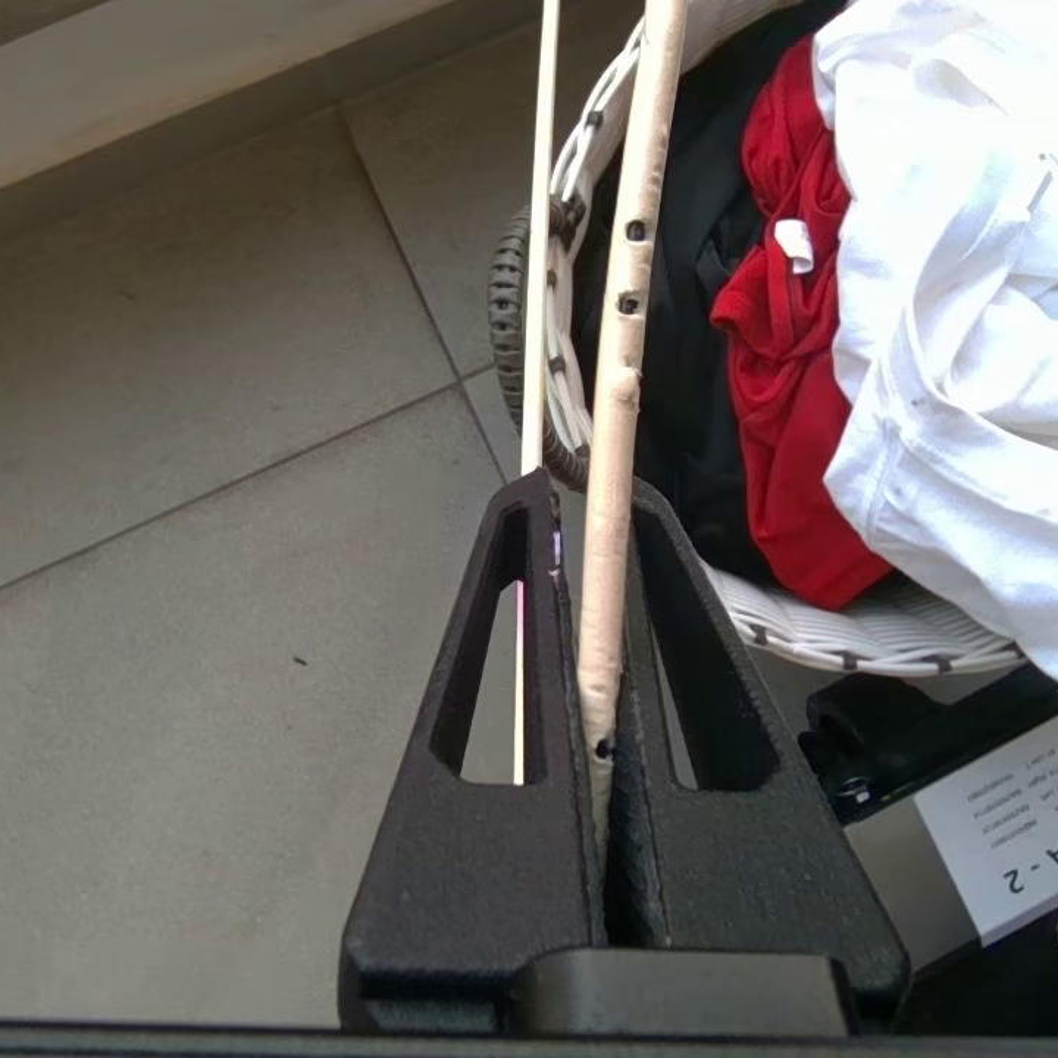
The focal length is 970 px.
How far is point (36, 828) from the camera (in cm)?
72.6
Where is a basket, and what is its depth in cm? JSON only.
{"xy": [902, 634], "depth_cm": 46.4}
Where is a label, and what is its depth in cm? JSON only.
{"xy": [1033, 839], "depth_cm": 52.1}
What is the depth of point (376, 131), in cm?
73.8
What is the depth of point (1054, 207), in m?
0.338
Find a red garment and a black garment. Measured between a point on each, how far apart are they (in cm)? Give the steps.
Red garment: at (778, 306), depth: about 42.2 cm
Black garment: at (706, 215), depth: about 44.6 cm
Difference in the image plane: about 5.5 cm
Depth difference = 44.6 - 42.2 = 2.4 cm
Distance = sqrt(difference in the image plane^2 + depth difference^2) = sqrt(5.5^2 + 2.4^2) = 6.0 cm
